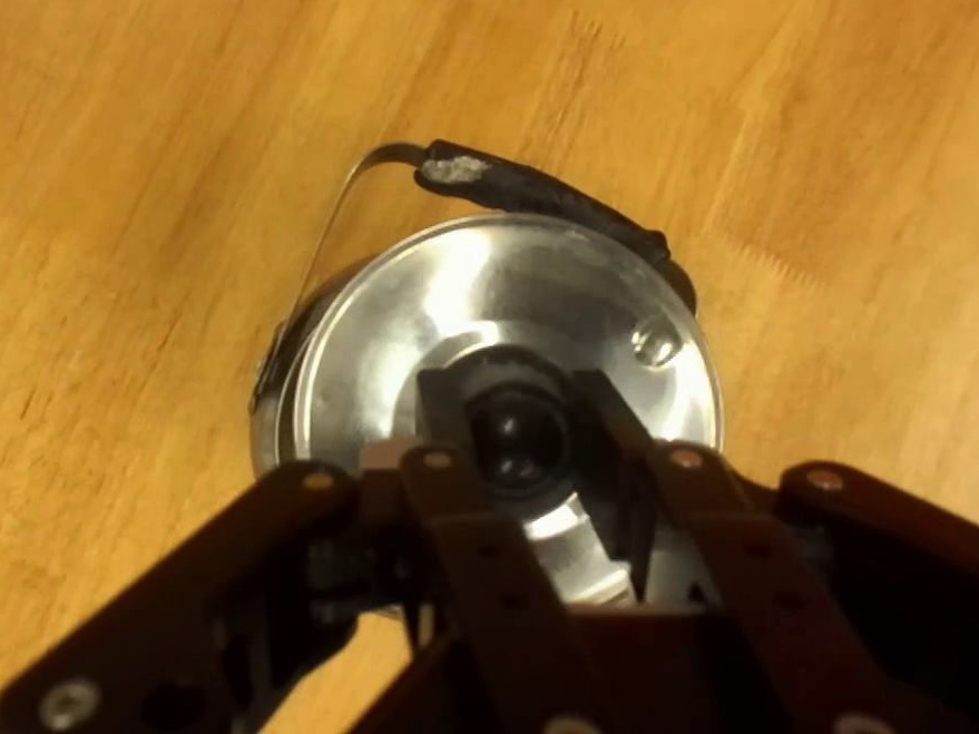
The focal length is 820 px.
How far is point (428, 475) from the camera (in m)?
0.123
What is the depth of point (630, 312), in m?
0.180
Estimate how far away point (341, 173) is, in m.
0.294
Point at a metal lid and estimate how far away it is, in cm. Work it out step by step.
Pixel: (506, 279)
Opposite edges: (305, 346), (697, 325)
Size in pixels = sqrt((697 - 305)**2 + (346 - 325)**2) = 393 px
True size ~ 8.8 cm
Depth = focal length * true size / size in pixels = 820 * 8.8 / 393 = 18.4 cm
